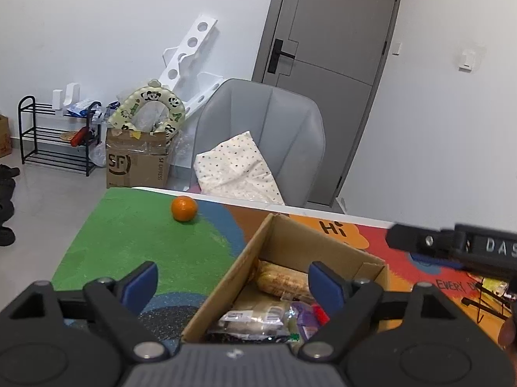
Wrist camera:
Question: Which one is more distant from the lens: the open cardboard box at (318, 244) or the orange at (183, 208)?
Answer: orange

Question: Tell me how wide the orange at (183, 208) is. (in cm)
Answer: 4.4

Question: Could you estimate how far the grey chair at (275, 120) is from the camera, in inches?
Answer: 42.1

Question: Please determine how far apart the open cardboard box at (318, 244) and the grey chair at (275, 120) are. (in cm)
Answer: 81.8

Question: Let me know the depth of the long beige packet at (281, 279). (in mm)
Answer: 329

